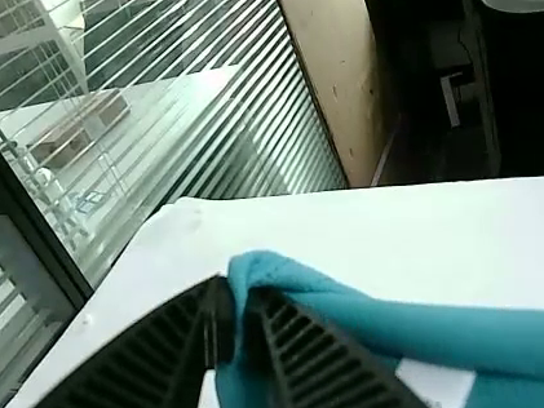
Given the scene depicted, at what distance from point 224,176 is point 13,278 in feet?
1.703

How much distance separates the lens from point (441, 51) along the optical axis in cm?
216.0

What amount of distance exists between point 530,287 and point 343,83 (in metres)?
1.248

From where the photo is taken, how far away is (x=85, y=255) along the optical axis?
0.862 metres

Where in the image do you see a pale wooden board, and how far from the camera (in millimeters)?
(324, 40), 1590 millimeters

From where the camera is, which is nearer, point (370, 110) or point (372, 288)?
point (372, 288)

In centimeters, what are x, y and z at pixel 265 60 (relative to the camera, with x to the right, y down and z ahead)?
(-1.5, -33.8, 136.4)

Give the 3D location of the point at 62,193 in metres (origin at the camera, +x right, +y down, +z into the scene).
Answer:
(-0.300, -0.016, 0.835)

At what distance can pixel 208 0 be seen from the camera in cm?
118.4

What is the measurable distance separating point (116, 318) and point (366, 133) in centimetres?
128.2

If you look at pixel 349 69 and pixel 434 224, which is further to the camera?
pixel 349 69

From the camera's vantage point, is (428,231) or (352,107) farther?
(352,107)

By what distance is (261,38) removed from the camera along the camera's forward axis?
135.8cm

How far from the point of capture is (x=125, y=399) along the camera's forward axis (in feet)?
0.297

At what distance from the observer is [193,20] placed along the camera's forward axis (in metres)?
1.133

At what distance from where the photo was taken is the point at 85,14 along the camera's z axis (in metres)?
0.893

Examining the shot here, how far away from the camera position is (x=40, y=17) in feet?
2.676

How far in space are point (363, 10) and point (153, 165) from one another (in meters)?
1.107
